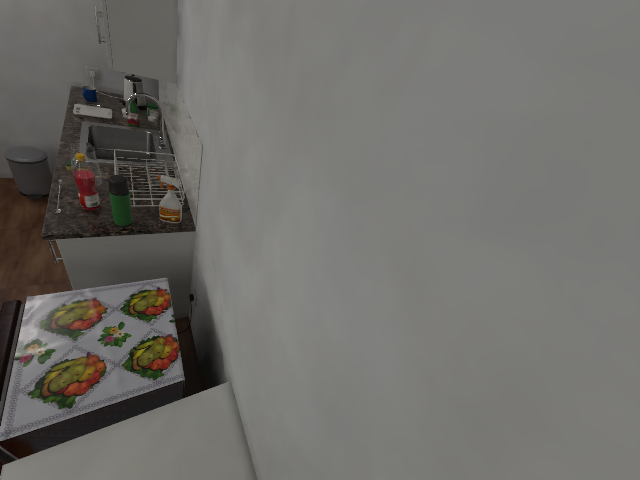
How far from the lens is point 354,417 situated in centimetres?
45.7

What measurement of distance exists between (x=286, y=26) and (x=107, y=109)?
2.276 metres

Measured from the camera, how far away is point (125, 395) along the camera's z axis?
37.14 inches

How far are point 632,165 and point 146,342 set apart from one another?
1371 mm

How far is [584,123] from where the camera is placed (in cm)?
19.9

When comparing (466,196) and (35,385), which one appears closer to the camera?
(466,196)

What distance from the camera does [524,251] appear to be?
0.237 m

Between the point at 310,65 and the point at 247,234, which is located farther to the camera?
the point at 247,234

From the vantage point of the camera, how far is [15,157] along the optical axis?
2.134m

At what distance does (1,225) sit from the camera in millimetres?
2078

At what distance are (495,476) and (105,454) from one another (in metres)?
1.138

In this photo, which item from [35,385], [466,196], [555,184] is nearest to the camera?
[555,184]

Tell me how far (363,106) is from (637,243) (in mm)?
317

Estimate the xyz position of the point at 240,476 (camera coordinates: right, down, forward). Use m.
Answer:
(-0.276, 0.821, 0.932)

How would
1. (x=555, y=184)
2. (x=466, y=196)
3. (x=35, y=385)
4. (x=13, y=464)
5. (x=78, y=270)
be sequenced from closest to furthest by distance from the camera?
(x=555, y=184) < (x=466, y=196) < (x=13, y=464) < (x=35, y=385) < (x=78, y=270)

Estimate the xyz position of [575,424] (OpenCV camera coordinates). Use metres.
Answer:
(0.207, 0.149, 0.218)

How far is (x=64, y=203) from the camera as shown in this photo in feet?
4.354

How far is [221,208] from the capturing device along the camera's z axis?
3.432ft

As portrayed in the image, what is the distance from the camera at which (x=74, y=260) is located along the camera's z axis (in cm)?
131.7

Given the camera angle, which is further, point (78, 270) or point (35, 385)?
point (78, 270)

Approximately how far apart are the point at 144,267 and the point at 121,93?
1828mm

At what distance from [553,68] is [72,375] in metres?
1.407

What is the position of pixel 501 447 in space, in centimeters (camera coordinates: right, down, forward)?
(18.0, 20.5, 26.6)
